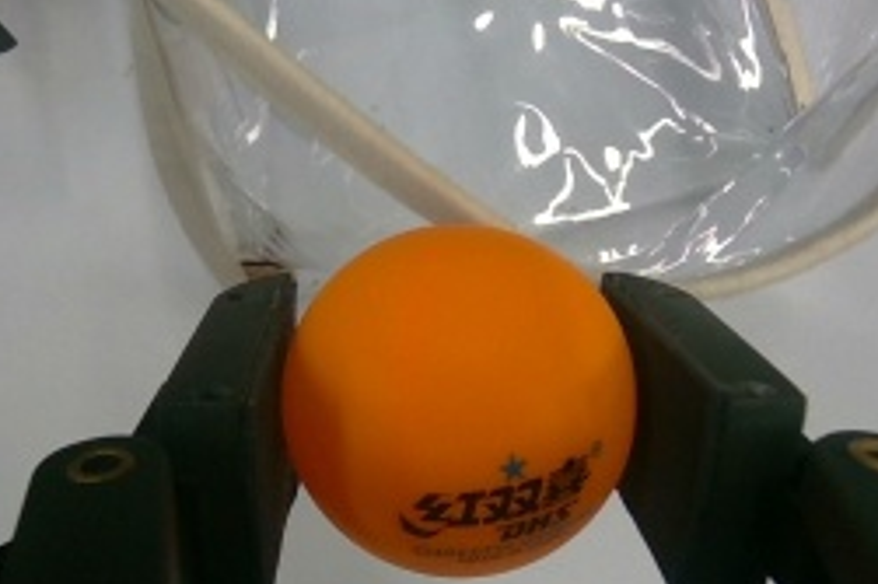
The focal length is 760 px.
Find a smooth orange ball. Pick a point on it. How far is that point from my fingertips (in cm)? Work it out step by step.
Where the fingertips would meet: at (454, 397), depth ≈ 11.2 cm
Smooth orange ball: at (459, 403), depth ≈ 8.2 cm
Forward = object depth − fingertip depth = 8.2 − 11.2 = -3.0 cm
Right of the fingertips ≈ -0.2 cm
Down from the fingertips ≈ -0.1 cm
Total distance = √(forward² + right² + down²) = √((-3.0)² + (-0.2)² + (-0.1)²) = 3.0 cm
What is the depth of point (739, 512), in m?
0.079
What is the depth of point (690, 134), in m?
0.306
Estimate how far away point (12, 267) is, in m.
0.336
